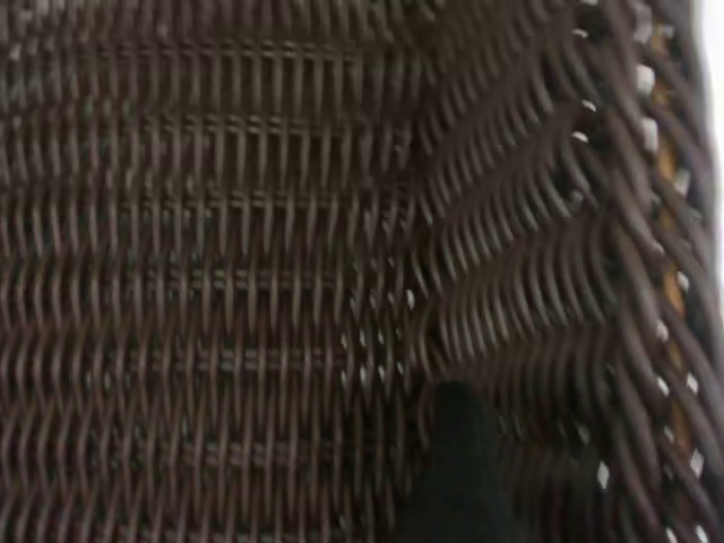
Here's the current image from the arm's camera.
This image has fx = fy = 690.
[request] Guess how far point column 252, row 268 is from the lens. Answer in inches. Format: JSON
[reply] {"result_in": 7.3}
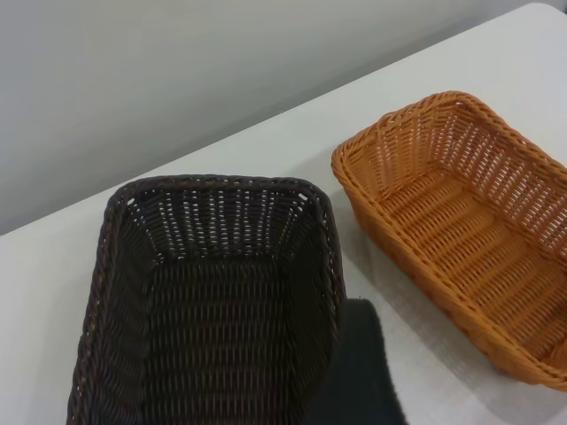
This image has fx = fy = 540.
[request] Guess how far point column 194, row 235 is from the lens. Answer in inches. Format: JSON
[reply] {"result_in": 21.0}
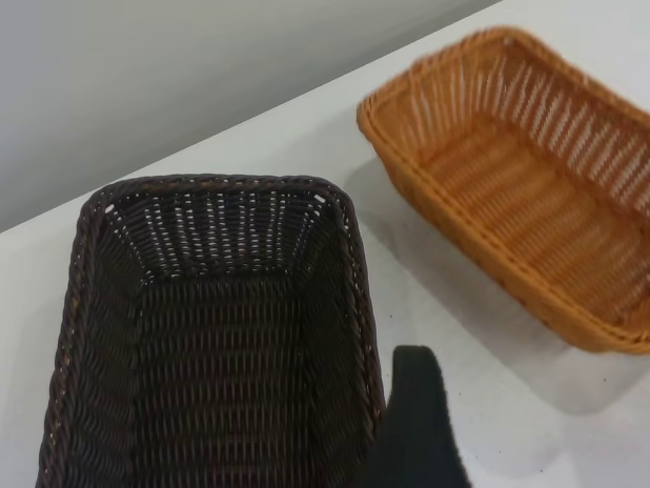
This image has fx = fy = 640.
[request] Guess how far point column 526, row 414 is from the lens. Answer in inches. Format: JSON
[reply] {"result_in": 19.6}
